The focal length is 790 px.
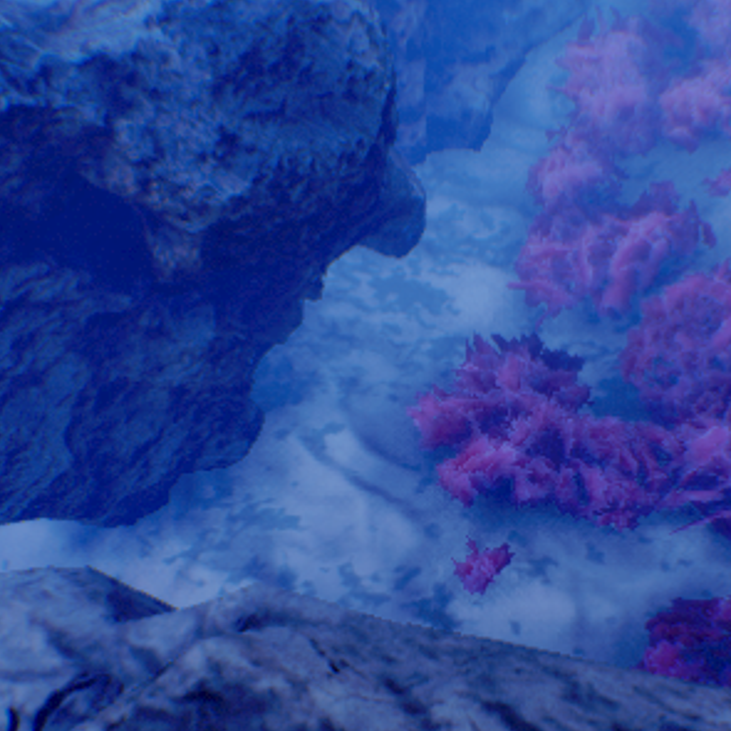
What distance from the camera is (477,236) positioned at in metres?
9.89

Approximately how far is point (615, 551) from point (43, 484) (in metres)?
4.39

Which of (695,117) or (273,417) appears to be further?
(695,117)

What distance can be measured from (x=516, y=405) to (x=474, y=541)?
129cm

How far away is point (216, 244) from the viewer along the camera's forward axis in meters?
5.96

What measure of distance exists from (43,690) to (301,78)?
13.9ft

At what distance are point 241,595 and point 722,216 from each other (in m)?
6.50

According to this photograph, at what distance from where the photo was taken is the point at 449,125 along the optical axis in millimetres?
10535

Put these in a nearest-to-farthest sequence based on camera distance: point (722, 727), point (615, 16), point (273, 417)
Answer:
point (722, 727) < point (273, 417) < point (615, 16)

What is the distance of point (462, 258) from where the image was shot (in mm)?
9754

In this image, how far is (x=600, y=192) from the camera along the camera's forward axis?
938 centimetres

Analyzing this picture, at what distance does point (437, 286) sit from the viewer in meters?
9.41

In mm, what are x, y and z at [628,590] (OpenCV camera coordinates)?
(1957, 1676, 5477)

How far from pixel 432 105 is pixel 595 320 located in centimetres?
386

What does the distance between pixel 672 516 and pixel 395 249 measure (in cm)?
399

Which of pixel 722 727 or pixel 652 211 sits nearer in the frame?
pixel 722 727

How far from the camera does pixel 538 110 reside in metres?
10.4

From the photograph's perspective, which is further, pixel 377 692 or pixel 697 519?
pixel 697 519

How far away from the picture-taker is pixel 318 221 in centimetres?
629

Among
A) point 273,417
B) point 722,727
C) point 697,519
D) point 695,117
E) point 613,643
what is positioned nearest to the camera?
point 722,727

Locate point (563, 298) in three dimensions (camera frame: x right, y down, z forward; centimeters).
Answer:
(213, -66, 832)

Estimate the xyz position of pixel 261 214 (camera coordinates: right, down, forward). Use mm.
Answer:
(-657, -979, 5827)

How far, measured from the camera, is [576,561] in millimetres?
5798
